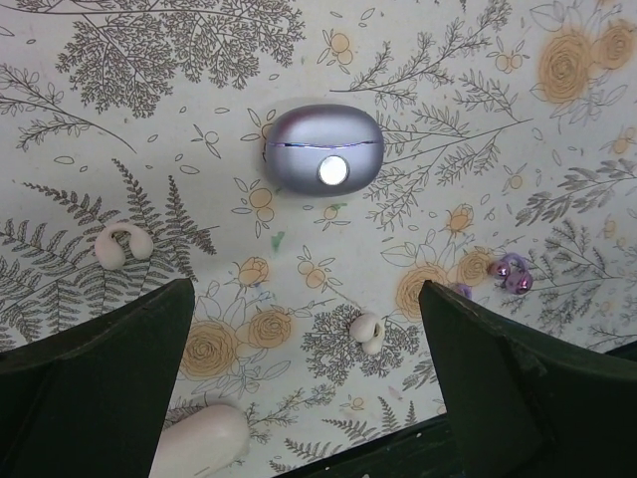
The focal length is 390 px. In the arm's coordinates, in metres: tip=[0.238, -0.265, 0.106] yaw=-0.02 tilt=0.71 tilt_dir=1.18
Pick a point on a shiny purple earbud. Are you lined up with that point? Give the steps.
Shiny purple earbud: at (519, 281)
Going straight down, the gripper lands at: (265, 242)
Gap right in the picture ≈ 0.175 m
Gap up in the picture ≈ -0.036 m
Picture right, in the arm's axes = (cos(yaw), sin(yaw)) = (cos(-0.02), sin(-0.02)) = (1.000, -0.020)
Picture up, in the arm's axes = (-sin(yaw), cos(yaw)) = (0.020, 1.000)
Move = gap right × picture right + gap up × picture up = 0.175 × (1.000, -0.020) + (-0.036) × (0.020, 1.000) = (0.174, -0.039) m
New position = tip + move = (0.238, -0.265) + (0.174, -0.039) = (0.412, -0.304) m
Length of the move = √(0.174² + (-0.039)²) = 0.178 m
Lined up (within 0.02 m)? 0.178 ≥ 0.02, so no
